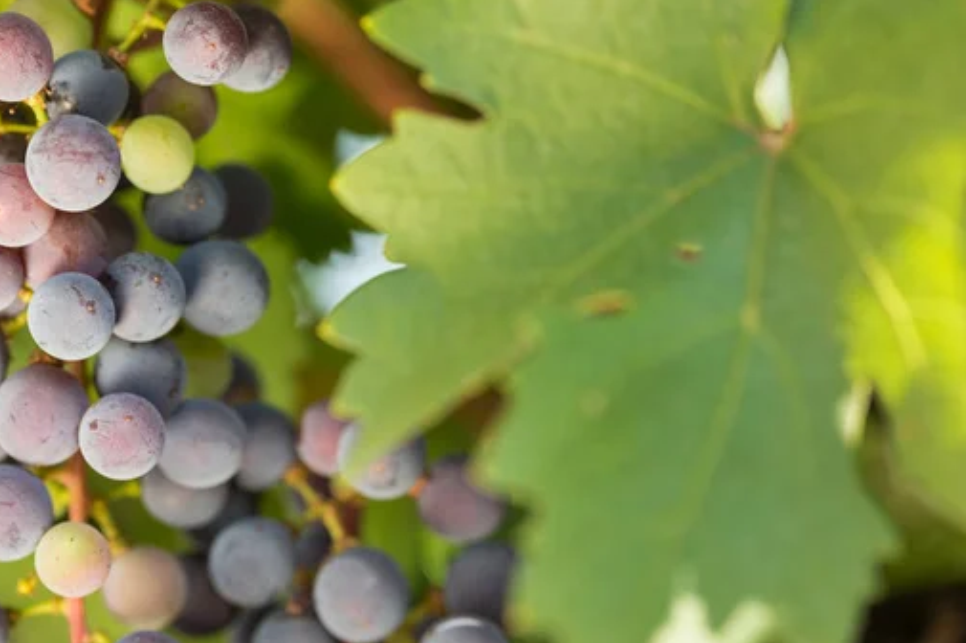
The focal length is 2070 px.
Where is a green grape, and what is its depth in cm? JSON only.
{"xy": [157, 154], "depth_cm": 30.6}
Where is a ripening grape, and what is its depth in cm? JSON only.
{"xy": [39, 414], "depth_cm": 29.7}
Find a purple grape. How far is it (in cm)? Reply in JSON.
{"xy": [4, 513], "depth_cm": 29.9}
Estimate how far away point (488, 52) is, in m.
0.290
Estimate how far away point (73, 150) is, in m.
0.292
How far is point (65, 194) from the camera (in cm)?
29.3
